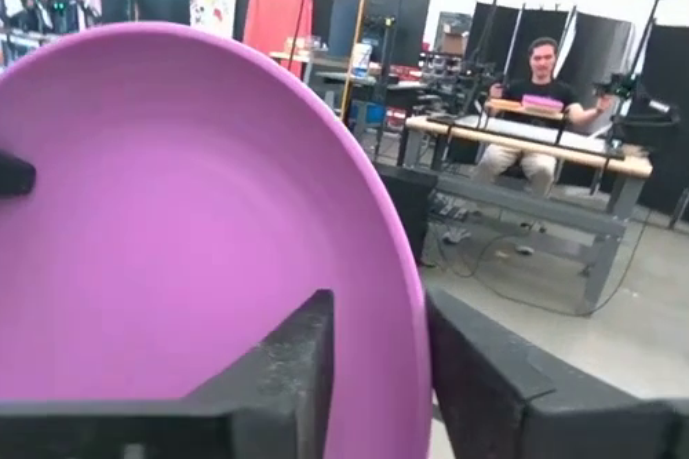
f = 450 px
Input: What's the lateral misalignment of the purple plate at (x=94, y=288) relative to the jaws?
Output: 0.11 m to the left, more or less.
